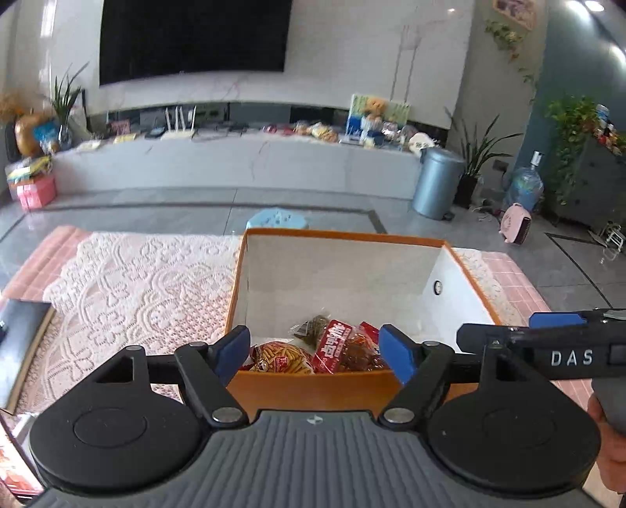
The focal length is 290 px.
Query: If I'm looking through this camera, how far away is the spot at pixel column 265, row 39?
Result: 1241 mm
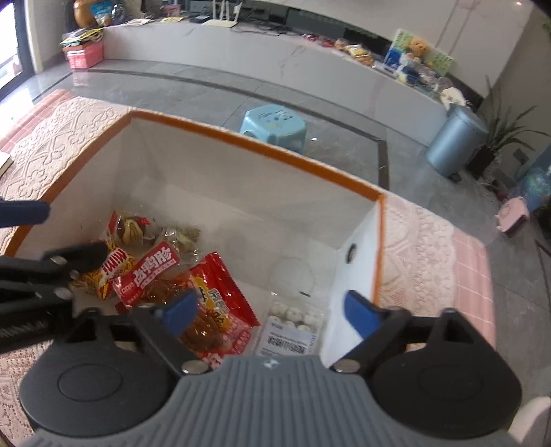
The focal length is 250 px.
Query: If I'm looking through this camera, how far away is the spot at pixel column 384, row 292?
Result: 305 mm
